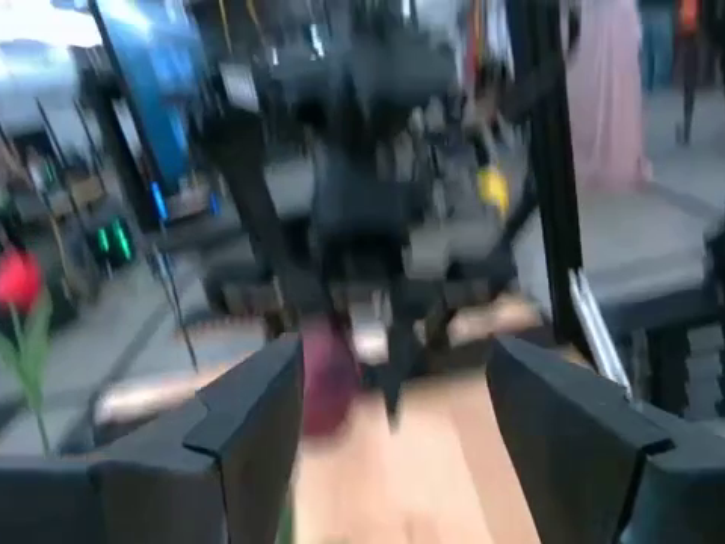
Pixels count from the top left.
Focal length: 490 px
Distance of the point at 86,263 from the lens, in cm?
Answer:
Estimated at 445.1 cm.
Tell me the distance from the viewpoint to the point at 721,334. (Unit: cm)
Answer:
The depth is 65.3 cm.
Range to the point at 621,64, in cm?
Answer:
It's roughly 342.4 cm from the lens.
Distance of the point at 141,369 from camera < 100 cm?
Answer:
Nope
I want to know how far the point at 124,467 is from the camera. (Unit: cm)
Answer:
4.0 cm.
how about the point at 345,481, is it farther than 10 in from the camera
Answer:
Yep
